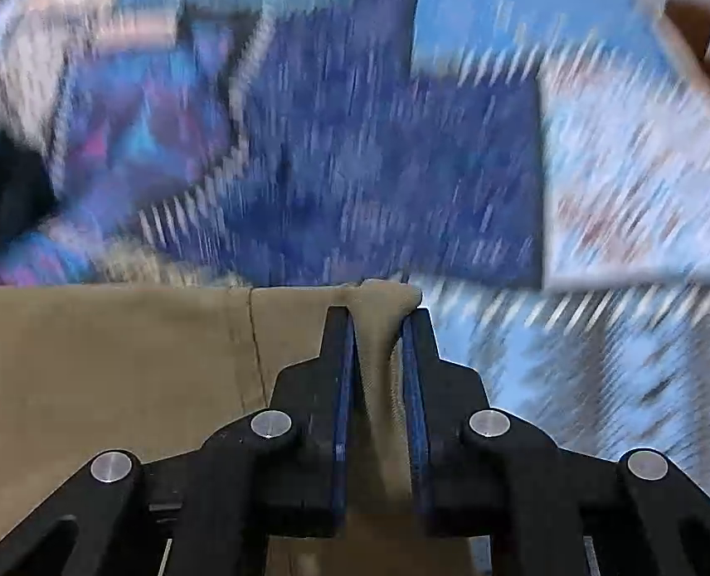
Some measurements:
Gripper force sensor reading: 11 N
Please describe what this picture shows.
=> A black two-jaw gripper grasps the edge of a tan or olive cloth above a blurred patchwork of mostly blue patterned fabric.
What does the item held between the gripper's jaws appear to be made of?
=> It appears to be made of woven fabric.
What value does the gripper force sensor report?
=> 11 N
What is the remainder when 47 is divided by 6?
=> The remainder is 5.
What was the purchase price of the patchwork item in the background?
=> The photo does not show a price, so I cannot tell what it cost.
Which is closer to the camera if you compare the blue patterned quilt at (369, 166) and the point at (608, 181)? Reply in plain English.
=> Going with the point at (608, 181).
